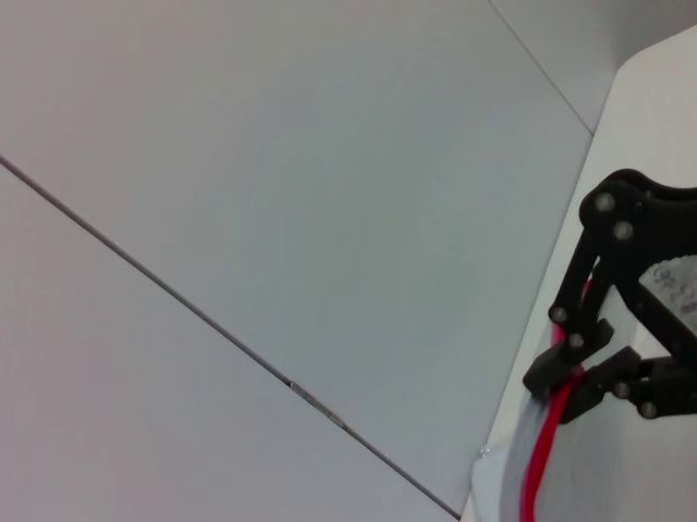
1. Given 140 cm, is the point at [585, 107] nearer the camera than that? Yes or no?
Yes
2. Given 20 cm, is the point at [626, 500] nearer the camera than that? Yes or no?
No
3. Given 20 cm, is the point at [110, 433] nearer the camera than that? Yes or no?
No
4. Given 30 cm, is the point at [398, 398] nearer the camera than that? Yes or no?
No
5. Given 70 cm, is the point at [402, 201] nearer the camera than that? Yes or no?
Yes
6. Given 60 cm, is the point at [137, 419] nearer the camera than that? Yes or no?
Yes
